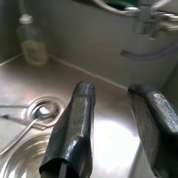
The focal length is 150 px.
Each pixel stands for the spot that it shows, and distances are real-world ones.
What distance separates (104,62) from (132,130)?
222mm

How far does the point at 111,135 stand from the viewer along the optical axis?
1.254 feet

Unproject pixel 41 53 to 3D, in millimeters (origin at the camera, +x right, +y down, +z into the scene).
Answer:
(-170, -128, 535)

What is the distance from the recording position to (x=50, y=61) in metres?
0.580

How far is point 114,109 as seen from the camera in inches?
17.27

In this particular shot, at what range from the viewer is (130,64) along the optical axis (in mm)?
423

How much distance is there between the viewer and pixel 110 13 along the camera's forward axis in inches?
14.24

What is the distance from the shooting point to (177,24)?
0.218 meters

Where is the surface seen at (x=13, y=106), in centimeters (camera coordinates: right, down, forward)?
(-22.2, 5.0, 43.8)

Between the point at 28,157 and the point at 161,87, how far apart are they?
378 millimetres

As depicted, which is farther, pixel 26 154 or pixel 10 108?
pixel 10 108

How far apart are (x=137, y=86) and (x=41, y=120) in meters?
0.374

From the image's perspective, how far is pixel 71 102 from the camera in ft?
0.230

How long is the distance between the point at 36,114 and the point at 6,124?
0.250 feet

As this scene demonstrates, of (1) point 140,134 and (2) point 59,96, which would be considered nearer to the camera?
(1) point 140,134

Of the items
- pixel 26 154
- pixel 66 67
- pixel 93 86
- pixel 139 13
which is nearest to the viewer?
pixel 93 86

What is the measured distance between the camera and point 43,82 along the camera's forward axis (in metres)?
0.511
